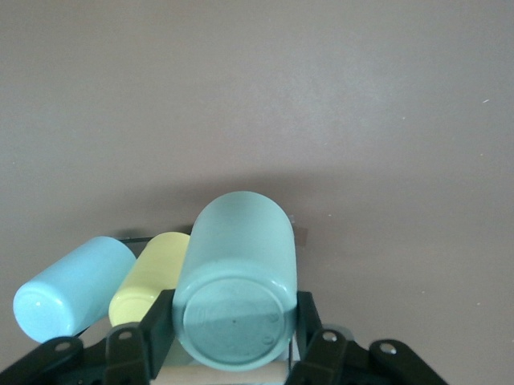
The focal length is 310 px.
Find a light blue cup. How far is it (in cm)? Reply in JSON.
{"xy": [234, 301], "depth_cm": 13.5}
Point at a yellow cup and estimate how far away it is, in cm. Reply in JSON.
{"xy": [154, 273], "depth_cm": 24.9}
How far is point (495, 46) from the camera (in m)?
0.328
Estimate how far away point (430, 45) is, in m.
0.332
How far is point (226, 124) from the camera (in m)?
0.364
